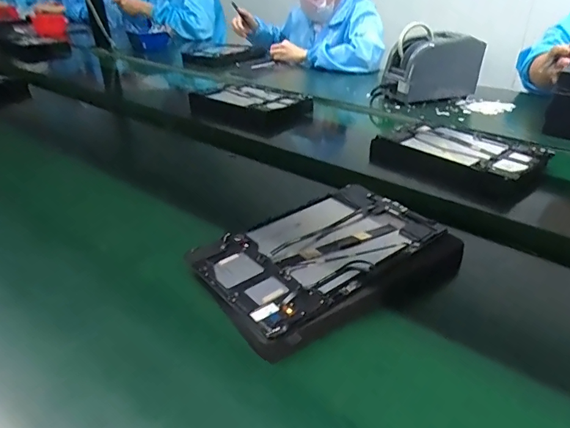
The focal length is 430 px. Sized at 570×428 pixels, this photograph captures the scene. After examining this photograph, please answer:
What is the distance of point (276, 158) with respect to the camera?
3.567 ft

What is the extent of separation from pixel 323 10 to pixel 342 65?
28.1 centimetres

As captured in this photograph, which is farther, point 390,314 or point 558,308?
point 558,308

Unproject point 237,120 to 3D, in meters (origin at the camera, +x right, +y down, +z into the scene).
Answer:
(-0.105, -0.208, 0.970)

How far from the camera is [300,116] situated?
95.3 cm

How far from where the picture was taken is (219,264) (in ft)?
1.391

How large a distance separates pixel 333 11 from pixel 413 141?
92.3cm

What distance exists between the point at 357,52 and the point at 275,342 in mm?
1115

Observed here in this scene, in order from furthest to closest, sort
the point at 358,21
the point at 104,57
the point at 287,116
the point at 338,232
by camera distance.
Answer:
1. the point at 104,57
2. the point at 358,21
3. the point at 287,116
4. the point at 338,232

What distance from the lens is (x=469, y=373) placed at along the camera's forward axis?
329 millimetres

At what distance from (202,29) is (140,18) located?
295mm

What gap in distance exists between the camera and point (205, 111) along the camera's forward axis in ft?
3.324

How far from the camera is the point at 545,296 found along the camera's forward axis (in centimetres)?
76.2

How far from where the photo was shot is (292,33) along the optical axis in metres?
1.655

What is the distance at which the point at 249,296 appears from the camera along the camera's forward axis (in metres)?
0.383

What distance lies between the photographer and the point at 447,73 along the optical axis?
959 millimetres

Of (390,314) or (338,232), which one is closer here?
(390,314)

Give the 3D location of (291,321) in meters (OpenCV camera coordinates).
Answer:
(0.006, 0.088, 0.351)

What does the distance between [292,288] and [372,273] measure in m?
0.078

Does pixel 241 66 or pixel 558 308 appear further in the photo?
pixel 241 66

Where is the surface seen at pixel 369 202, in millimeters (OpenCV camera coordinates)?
(104, -15, 520)

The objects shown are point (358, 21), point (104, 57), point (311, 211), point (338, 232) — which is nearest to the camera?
point (338, 232)

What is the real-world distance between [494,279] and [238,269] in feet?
1.896
